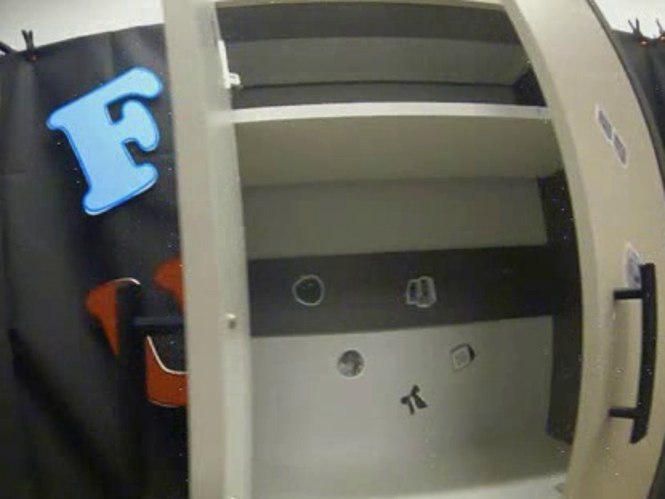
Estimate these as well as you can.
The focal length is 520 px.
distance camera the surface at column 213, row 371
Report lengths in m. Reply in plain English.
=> Relative to the camera, the surface at column 213, row 371 sits at a depth of 0.189 metres.
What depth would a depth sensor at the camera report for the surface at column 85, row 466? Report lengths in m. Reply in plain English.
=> The picture puts the surface at column 85, row 466 at a depth of 0.978 metres.
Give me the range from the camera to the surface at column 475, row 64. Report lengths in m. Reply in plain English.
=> From the viewpoint of this photo, the surface at column 475, row 64 is 0.704 metres away.
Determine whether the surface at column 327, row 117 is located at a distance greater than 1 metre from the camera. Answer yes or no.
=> no
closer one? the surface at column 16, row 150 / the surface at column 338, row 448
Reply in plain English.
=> Depth-wise, of the surface at column 16, row 150 and the surface at column 338, row 448, the nearer is the surface at column 338, row 448.
